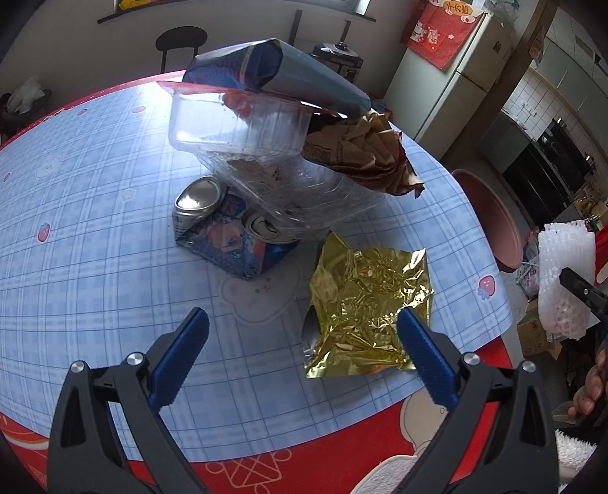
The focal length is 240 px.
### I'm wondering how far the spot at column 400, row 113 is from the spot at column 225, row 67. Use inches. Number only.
66.7

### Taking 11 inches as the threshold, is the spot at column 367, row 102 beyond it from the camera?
nope

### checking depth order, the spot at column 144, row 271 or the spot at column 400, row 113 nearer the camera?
spot at column 144, row 271

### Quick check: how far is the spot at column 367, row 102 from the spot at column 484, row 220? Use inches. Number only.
21.1

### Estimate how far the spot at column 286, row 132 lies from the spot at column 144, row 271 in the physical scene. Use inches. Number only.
6.4

